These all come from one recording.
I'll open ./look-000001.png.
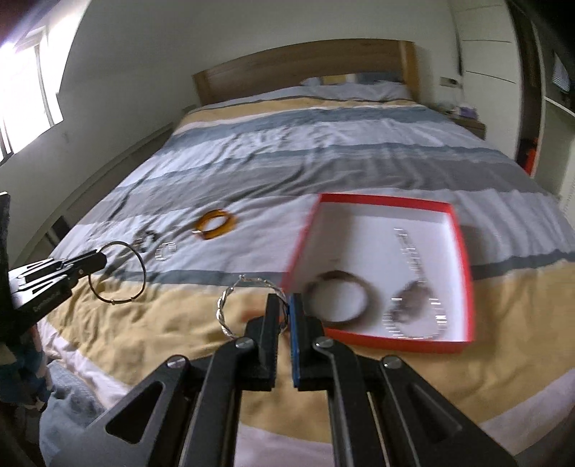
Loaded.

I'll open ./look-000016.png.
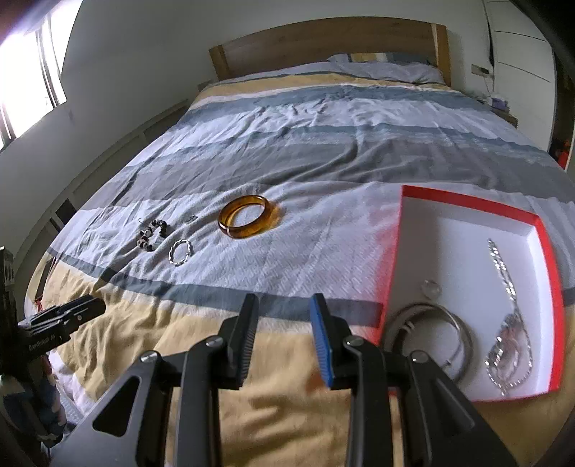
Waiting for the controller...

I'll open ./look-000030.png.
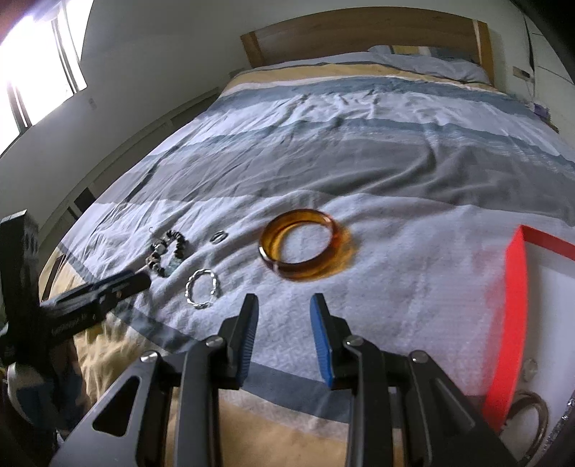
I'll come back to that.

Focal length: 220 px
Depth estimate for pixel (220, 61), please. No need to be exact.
1.39 meters
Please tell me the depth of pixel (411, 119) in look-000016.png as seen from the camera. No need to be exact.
0.44 meters
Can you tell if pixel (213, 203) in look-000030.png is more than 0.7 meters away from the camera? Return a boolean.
false
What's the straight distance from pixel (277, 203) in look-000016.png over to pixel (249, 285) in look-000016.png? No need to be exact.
0.13 meters
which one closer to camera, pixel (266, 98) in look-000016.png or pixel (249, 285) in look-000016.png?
pixel (249, 285) in look-000016.png
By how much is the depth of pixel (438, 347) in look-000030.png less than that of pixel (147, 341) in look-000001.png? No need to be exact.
0.11 meters
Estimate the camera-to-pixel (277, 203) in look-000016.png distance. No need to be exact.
0.30 meters
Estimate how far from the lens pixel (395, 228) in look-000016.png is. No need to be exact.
0.23 meters
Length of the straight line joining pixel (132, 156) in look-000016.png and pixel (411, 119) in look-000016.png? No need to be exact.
1.73 meters
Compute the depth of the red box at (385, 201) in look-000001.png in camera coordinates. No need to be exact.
0.30 meters
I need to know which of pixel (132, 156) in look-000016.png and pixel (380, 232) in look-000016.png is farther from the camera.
pixel (132, 156) in look-000016.png
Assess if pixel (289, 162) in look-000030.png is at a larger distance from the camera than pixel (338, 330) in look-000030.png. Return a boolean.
true
